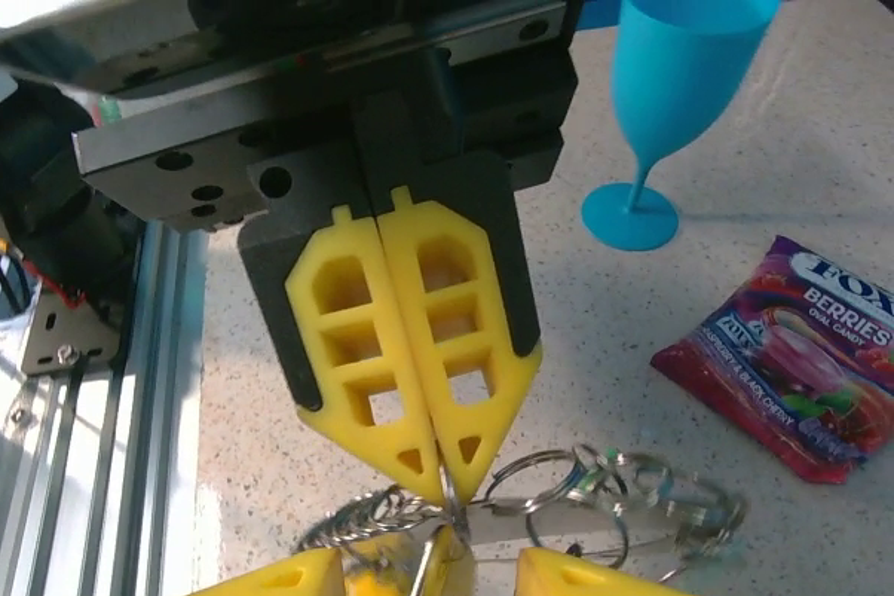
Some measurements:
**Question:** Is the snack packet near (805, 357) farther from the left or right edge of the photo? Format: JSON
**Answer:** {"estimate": "left"}

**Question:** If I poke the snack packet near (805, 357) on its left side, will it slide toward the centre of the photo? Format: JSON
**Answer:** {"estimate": "no"}

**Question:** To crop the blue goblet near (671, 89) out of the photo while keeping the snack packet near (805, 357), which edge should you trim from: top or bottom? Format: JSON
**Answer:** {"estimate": "top"}

